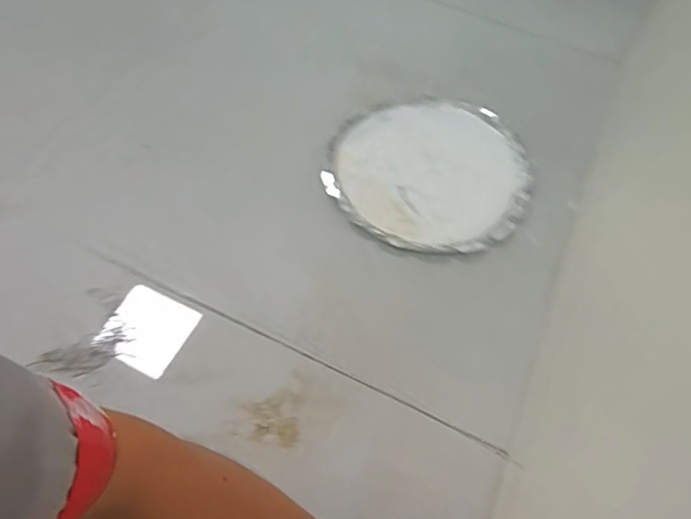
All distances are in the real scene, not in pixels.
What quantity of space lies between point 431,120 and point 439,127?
2.1cm

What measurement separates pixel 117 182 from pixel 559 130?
836mm

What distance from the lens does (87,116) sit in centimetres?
86.1

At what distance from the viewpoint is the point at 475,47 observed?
1.062 m

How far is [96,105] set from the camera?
0.870 metres

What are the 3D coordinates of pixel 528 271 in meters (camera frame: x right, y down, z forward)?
(0.259, 0.016, 0.731)

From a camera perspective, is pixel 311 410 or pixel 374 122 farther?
pixel 374 122

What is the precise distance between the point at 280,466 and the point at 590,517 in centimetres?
32.5

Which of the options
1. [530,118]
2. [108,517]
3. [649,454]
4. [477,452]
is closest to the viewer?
[108,517]

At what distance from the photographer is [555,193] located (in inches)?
33.48

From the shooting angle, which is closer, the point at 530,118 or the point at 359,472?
the point at 359,472

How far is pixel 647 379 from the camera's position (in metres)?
0.582

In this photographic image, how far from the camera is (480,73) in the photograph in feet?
3.450

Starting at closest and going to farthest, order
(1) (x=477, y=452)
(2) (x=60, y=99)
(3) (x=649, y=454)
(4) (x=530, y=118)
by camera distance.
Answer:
(3) (x=649, y=454) → (1) (x=477, y=452) → (2) (x=60, y=99) → (4) (x=530, y=118)

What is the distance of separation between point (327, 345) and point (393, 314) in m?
0.097

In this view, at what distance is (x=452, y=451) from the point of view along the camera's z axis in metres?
0.590

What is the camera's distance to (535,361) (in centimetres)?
65.0

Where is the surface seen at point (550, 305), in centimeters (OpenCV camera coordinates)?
(27.6, 6.1, 69.7)

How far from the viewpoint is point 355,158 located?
2.672 ft

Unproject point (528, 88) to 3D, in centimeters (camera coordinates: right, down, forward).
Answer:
(37.3, -34.9, 105.5)

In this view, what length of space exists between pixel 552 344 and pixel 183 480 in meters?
0.515

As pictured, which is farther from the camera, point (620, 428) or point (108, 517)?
point (620, 428)

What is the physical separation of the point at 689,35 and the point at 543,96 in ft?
0.917
